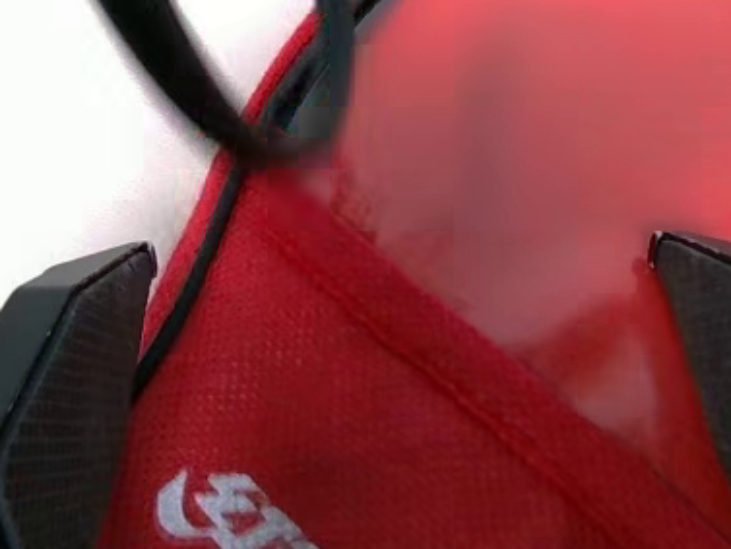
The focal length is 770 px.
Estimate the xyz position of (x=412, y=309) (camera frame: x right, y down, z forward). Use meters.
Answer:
(0.006, 0.004, 0.101)

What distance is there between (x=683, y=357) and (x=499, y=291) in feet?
0.082

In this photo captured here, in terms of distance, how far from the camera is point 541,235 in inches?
4.38

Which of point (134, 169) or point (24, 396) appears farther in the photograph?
point (134, 169)

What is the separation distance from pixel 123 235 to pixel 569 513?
0.242 feet

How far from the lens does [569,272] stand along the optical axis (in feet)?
0.362

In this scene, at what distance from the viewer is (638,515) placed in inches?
3.72

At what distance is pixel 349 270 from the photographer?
0.103m

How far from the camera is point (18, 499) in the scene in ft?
0.203

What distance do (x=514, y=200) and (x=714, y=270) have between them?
1.15 inches

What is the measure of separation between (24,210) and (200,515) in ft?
0.192

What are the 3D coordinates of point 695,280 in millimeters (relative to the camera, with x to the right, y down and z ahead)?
(39, 1, 93)

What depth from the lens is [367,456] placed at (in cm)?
9.6

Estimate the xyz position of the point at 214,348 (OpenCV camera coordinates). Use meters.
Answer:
(-0.020, 0.009, 0.099)

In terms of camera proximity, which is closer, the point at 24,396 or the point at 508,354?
the point at 24,396

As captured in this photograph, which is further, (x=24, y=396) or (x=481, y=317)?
(x=481, y=317)

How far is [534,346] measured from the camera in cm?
10.3

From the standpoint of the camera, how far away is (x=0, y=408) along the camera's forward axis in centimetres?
6.3

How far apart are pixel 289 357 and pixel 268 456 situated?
0.013 m

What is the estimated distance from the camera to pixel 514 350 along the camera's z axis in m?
0.102
